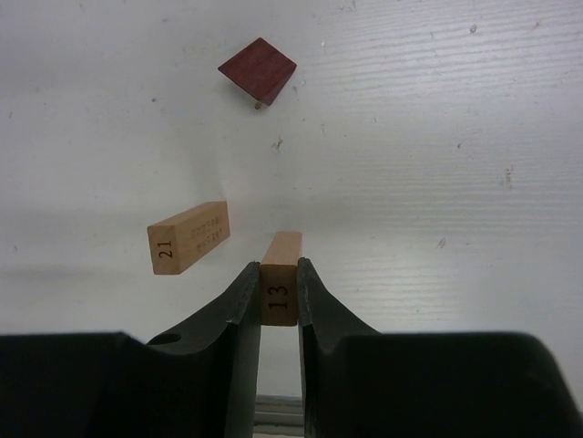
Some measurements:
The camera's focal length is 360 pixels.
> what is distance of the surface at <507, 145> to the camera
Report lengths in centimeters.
20.8 centimeters.
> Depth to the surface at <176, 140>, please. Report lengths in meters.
0.237 meters.
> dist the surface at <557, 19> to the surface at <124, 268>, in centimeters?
31.1 centimeters.
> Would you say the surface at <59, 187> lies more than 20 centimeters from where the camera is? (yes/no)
Yes.
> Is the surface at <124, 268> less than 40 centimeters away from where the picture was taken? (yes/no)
Yes.
